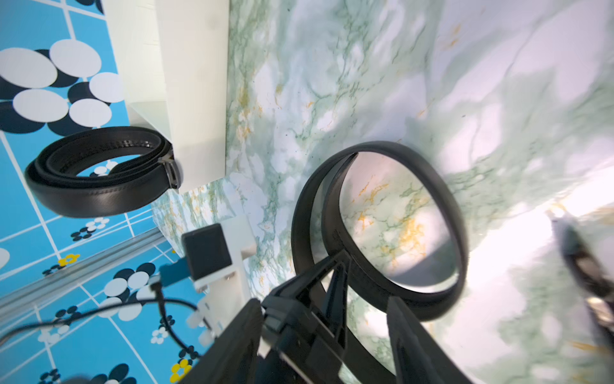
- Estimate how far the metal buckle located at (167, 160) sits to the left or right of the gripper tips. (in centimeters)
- Roughly 18.4 cm to the left.
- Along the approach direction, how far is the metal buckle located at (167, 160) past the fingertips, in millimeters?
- The metal buckle located at (167, 160) is 179 mm ahead.
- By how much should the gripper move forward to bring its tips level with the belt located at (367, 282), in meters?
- Looks like 0.095 m.
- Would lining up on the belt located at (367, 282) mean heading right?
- yes
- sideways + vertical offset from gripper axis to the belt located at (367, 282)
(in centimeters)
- In gripper coordinates, pointing the fingers straight at the belt located at (367, 282) calls for a shift of 4.9 cm to the right and 9.1 cm down.
